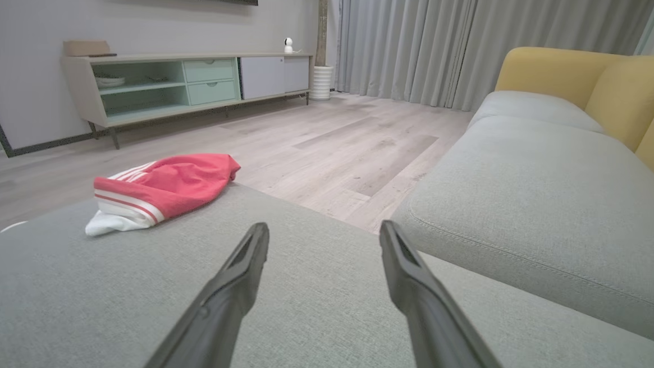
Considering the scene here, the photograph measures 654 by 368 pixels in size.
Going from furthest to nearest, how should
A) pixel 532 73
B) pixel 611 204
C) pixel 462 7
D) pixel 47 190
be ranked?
1. pixel 462 7
2. pixel 532 73
3. pixel 47 190
4. pixel 611 204

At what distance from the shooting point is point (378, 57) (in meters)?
3.637

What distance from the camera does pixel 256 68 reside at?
232.5 centimetres

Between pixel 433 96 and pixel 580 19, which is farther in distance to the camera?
pixel 433 96

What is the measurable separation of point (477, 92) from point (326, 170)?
2.531 meters

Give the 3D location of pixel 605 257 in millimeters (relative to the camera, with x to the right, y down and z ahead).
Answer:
(404, 105, 386)

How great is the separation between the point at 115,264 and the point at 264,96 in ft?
7.850

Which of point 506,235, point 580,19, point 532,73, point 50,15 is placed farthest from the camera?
point 580,19

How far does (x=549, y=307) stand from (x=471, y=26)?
3.495m

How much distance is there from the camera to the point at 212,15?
2.302 metres

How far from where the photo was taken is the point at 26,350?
195 mm

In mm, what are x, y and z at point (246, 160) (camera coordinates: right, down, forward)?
(-460, -130, 1576)

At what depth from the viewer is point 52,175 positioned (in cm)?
131.2

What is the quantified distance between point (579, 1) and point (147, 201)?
3689 mm

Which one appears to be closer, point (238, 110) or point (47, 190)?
point (47, 190)

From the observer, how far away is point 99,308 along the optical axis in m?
0.233

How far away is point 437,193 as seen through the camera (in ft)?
1.799

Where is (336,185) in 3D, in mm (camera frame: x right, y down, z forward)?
(45, 11, 1347)

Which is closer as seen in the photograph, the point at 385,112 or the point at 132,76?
the point at 132,76

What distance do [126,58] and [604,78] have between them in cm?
293.5

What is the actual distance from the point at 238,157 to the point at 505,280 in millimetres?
1457

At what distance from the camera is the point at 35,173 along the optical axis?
51.68 inches

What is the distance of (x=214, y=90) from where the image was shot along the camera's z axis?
2.083 m
